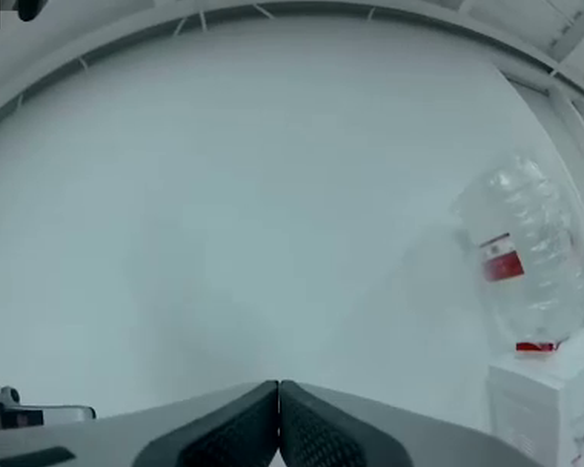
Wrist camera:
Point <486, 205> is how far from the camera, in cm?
around 50.1 cm

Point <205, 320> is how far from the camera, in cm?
around 56.9 cm

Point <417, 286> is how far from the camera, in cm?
around 63.7 cm

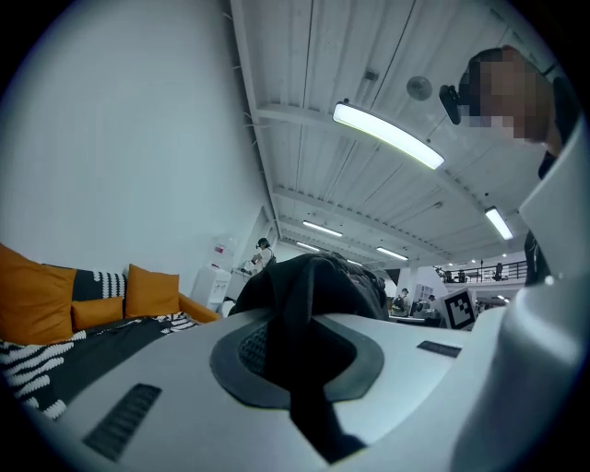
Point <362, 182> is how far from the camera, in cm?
around 217.0 cm

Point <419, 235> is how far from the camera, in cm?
around 286.8 cm

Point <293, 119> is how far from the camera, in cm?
around 133.6 cm

